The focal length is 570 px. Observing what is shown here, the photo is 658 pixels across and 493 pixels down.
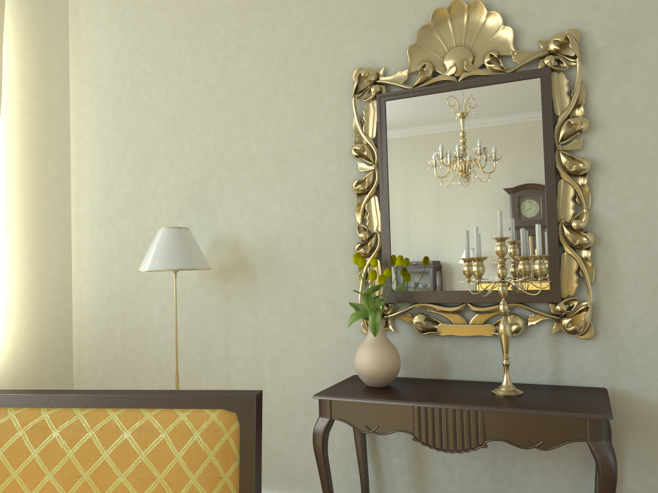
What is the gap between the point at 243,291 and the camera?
10.5ft

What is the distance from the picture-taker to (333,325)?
299cm

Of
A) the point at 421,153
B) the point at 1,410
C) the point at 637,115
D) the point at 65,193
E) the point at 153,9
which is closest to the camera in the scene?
the point at 1,410

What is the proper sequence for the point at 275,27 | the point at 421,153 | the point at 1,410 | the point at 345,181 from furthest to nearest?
the point at 275,27, the point at 345,181, the point at 421,153, the point at 1,410

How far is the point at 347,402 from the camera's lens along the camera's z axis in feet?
7.80

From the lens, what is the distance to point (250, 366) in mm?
3182

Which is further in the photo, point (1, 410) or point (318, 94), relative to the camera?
point (318, 94)

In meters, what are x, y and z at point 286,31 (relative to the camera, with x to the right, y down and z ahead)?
(-0.23, -1.18, 3.14)

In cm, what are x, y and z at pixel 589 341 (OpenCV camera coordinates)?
(114, 42, 249)

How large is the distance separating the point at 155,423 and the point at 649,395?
217cm

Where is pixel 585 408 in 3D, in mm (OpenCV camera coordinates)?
(933, 590, 2072)

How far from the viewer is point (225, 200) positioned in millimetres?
3276

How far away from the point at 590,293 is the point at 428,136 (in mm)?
1020

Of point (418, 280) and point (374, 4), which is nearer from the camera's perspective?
point (418, 280)

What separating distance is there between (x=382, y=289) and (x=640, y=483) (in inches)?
54.3

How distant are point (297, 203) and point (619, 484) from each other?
1993 mm

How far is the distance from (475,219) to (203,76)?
182 cm

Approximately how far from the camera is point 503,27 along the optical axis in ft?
8.64

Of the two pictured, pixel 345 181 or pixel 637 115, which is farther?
pixel 345 181

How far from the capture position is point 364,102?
2.94 metres

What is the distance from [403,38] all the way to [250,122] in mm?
958

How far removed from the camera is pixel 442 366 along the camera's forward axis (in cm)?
275

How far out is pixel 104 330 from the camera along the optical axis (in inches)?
143
